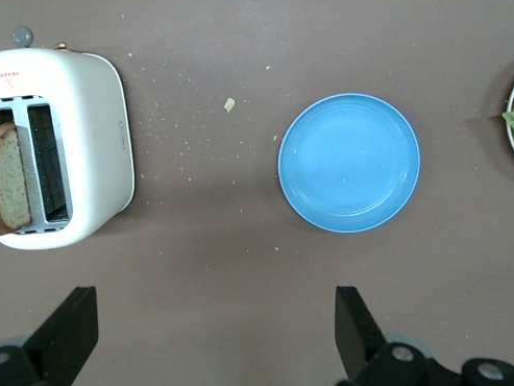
Is the strip of image to the left of the toaster narrower than the strip to its right? Return JSON. Answer: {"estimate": "yes"}
Compared with panning right, does panning the camera left carry more or less chance of the toaster blocking the middle of the view? Return JSON. Answer: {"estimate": "more"}
